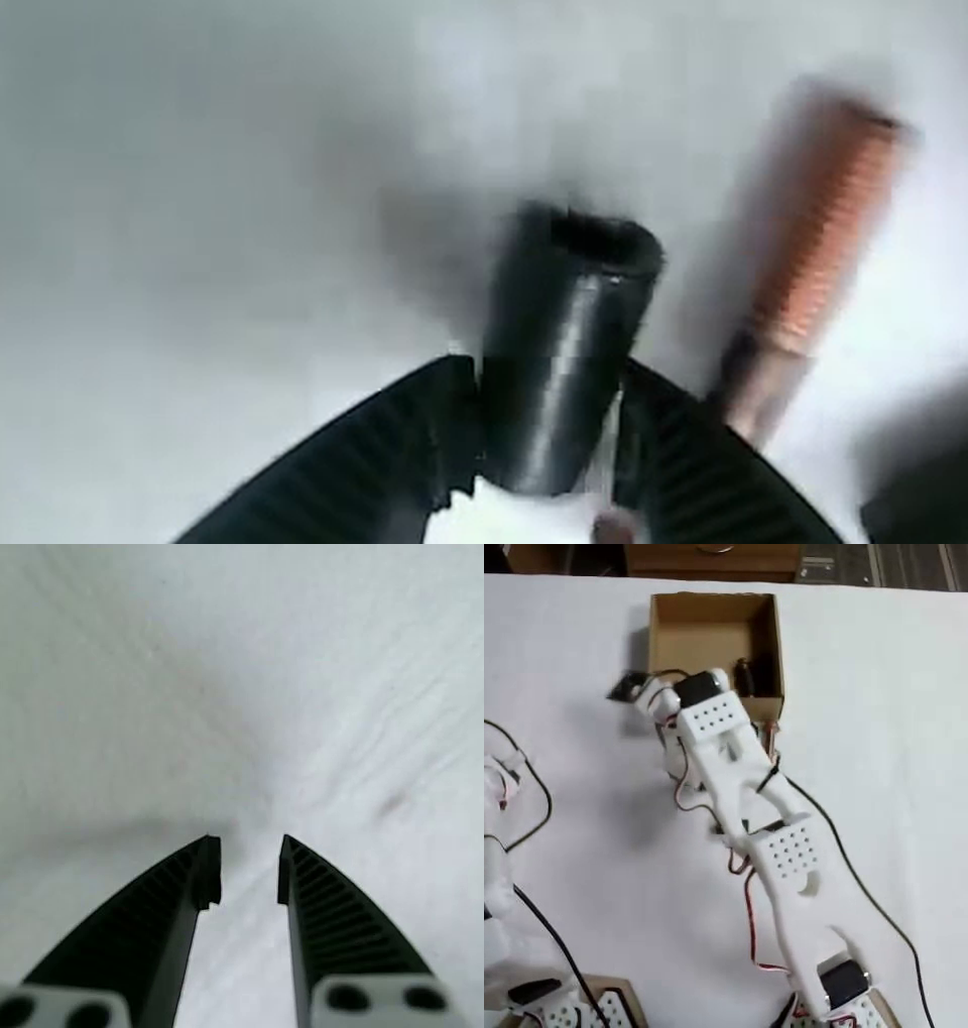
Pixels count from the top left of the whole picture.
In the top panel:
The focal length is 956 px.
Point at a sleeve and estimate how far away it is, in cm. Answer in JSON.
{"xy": [564, 321], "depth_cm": 11.1}
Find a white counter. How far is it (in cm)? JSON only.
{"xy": [115, 65], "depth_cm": 11.1}
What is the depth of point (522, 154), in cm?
11.3
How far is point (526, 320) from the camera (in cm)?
11.4
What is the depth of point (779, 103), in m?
0.109
